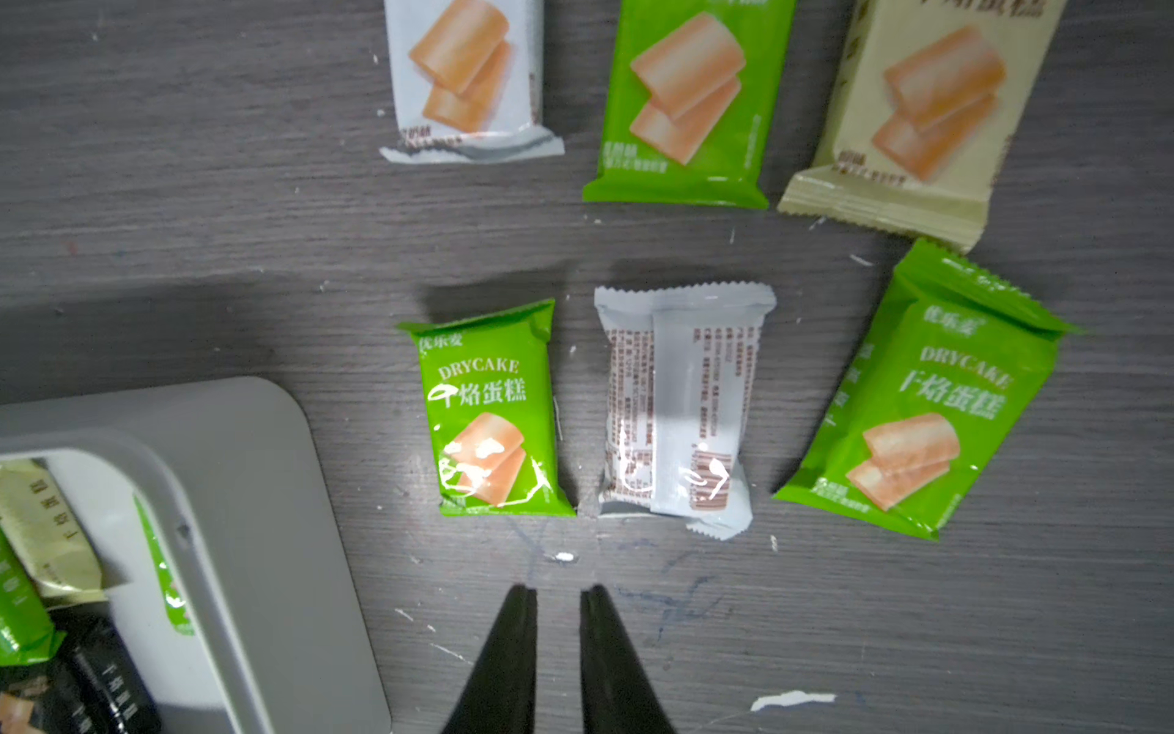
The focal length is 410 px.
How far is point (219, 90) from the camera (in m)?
0.140
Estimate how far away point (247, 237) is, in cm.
15.1
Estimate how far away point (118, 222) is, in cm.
15.6
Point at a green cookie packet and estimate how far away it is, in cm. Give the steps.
Pixel: (699, 52)
Opposite edges: (609, 89), (772, 111)
Span in pixels = √((772 − 609)² + (111 − 89)²) = 164 px
Actual span ≈ 4.4 cm
Depth = focal length × actual span ÷ span in pixels = 410 × 4.4 ÷ 164 = 11.0 cm
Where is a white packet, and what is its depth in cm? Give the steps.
Pixel: (462, 47)
Opposite edges: (392, 81), (542, 81)
Span in pixels = 542 − 392 = 150 px
Actual span ≈ 4.3 cm
Depth = focal length × actual span ÷ span in pixels = 410 × 4.3 ÷ 150 = 11.8 cm
